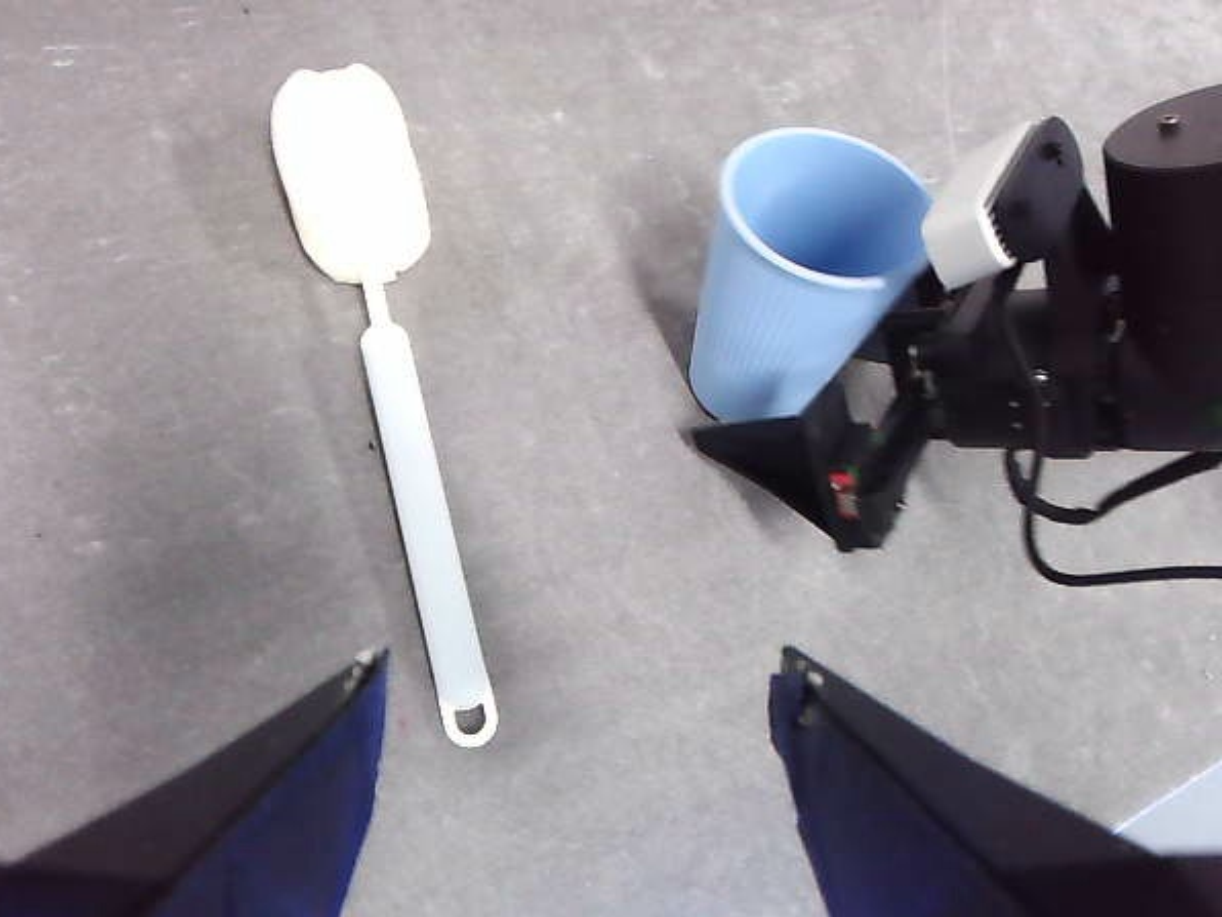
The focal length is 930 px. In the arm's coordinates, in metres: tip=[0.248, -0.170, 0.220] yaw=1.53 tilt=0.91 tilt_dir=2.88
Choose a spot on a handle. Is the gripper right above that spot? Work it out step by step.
Handle: at (468, 708)
Where the gripper would land: (406, 880)
Error right in the image ≈ 0.016 m
Error up in the image ≈ 0.057 m
Image right, in the arm's axes = (cos(yaw), sin(yaw)) = (cos(1.53), sin(1.53)) = (0.041, 0.999)
Image up, in the arm's axes = (-sin(yaw), cos(yaw)) = (-0.999, 0.041)
Move = error right · image right + error up · image up = 0.016 · (0.041, 0.999) + 0.057 · (-0.999, 0.041) = (-0.056, 0.018) m
New position = tip + move = (0.248, -0.170) + (-0.056, 0.018) = (0.192, -0.152) m
Length of the move = √((-0.056)² + 0.018²) = 0.059 m
Lined up (within 0.02 m)? 0.059 ≥ 0.02, so no
